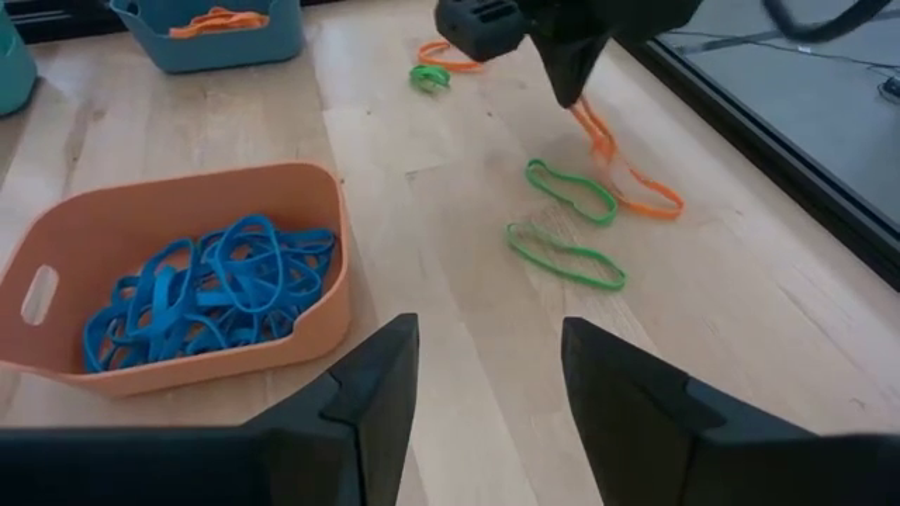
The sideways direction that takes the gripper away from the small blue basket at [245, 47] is right.
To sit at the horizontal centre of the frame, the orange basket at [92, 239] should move right.
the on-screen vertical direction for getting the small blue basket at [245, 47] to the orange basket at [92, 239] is down
